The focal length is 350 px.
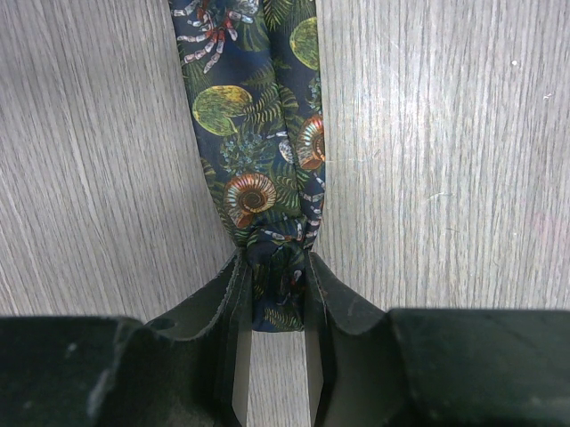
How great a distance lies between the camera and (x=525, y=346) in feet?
0.11

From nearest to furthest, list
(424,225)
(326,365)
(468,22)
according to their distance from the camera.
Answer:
(326,365) → (468,22) → (424,225)

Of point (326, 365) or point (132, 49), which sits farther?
point (132, 49)

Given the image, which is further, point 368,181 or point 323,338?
point 368,181

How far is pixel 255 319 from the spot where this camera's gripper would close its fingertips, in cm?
2.7

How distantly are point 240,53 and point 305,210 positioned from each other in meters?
0.06

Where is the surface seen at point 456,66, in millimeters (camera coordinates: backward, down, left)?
(-129, -56, -64)

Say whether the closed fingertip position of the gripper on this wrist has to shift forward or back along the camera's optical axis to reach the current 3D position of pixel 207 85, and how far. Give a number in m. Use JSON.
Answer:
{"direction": "back", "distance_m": 0.023}

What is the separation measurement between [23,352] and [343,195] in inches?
4.92

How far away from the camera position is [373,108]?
5.30 inches

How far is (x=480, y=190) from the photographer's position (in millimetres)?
142

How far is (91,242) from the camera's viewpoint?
156 mm

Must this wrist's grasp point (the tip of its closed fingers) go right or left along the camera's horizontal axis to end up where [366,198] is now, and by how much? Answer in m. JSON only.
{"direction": "right", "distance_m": 0.037}

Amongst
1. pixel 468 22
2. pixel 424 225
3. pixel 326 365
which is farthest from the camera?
pixel 424 225

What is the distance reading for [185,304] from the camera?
0.286 feet

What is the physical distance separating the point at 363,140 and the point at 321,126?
19 mm

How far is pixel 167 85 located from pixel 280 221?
68 mm

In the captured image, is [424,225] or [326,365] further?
[424,225]

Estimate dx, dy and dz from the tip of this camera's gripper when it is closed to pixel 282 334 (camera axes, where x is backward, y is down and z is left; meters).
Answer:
(-0.017, 0.039, -0.002)

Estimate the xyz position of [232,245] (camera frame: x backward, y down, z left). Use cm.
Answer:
(-15.4, 1.3, 2.4)

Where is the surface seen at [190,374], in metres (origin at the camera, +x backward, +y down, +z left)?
(-0.052, 0.024, 0.014)

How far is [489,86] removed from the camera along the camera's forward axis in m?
0.13

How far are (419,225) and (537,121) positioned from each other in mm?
59

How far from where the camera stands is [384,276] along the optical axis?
15.5 cm

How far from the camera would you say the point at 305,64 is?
4.91 inches

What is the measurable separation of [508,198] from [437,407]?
140 mm

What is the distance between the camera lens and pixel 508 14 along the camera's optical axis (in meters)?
0.12
